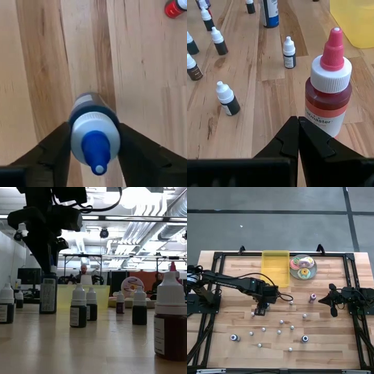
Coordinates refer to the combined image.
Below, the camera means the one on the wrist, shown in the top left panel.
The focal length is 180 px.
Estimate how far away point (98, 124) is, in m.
0.09
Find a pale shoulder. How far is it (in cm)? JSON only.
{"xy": [75, 130], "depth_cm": 9.0}
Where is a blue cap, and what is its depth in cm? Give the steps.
Position in the image: (93, 135)
Edge pixels: (95, 130), (96, 174)
Apparent span = √((96 − 95)² + (174 − 130)²) = 44 px
True span ≈ 2.1 cm
Depth = focal length × true span ÷ apparent span = 180 × 2.1 ÷ 44 = 8.6 cm
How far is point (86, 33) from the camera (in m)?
0.17
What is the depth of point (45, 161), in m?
0.06
